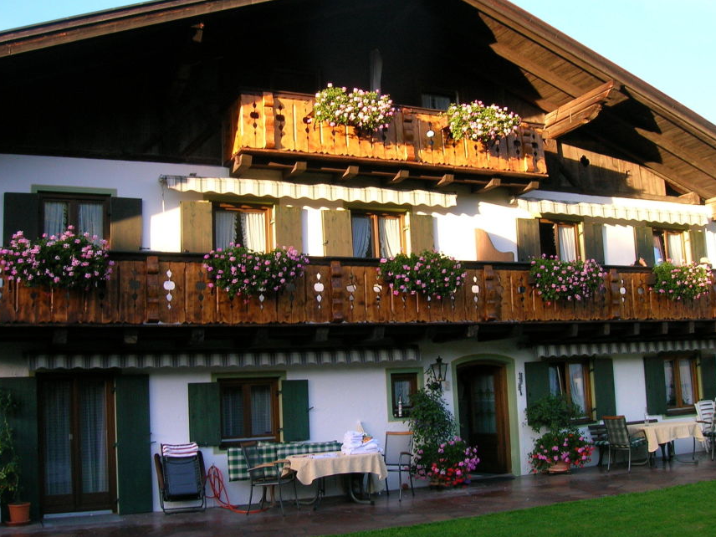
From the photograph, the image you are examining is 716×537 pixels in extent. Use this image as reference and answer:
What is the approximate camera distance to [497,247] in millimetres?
17144

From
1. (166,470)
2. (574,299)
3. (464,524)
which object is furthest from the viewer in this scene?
(574,299)

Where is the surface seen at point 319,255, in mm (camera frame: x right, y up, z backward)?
(-652, 217, -15470)

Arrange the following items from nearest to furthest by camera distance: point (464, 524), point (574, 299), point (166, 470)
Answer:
point (464, 524) < point (166, 470) < point (574, 299)

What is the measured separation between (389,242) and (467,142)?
2.24 metres

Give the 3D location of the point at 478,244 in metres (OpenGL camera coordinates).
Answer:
(2.21, 0.44, -16.85)

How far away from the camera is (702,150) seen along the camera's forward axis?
18732 millimetres

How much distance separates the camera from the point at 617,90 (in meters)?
17.2

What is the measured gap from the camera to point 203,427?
14144 millimetres

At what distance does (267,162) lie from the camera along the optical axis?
14815 mm

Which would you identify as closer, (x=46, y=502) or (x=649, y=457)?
(x=46, y=502)

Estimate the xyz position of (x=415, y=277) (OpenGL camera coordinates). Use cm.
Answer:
(91, -14, -1467)

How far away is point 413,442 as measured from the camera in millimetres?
15551

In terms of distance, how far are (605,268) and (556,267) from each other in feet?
4.33

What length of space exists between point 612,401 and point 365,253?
595 centimetres

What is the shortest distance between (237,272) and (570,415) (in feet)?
23.0

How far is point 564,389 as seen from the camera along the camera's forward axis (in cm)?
1777

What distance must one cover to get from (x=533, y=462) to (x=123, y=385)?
741cm

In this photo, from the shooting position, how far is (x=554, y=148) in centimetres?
1783

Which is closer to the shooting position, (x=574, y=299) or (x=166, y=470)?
(x=166, y=470)

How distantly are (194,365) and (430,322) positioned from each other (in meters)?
3.83

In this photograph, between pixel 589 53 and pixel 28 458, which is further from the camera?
pixel 589 53

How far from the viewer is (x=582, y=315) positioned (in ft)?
54.1
